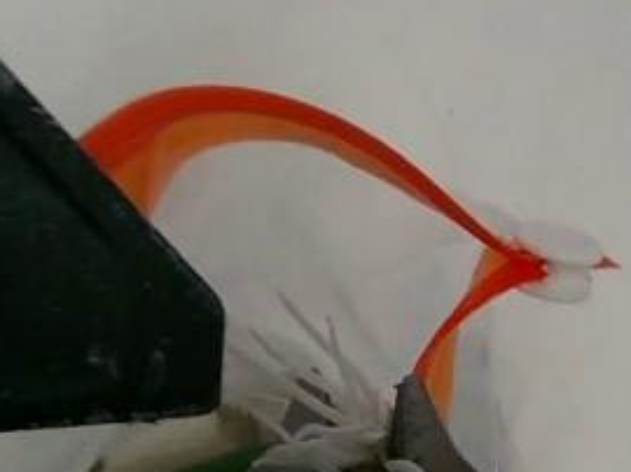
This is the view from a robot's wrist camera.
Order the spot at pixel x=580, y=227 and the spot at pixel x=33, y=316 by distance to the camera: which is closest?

The spot at pixel x=580, y=227 and the spot at pixel x=33, y=316 differ in depth, and the closer of them is the spot at pixel x=33, y=316.

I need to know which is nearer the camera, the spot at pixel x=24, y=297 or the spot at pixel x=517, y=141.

For the spot at pixel x=24, y=297 versus the spot at pixel x=517, y=141, closer to the camera is the spot at pixel x=24, y=297.

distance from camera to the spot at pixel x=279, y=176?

The range from the camera to the spot at pixel x=279, y=176 is 428mm.

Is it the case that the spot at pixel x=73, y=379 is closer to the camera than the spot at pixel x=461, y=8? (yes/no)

yes

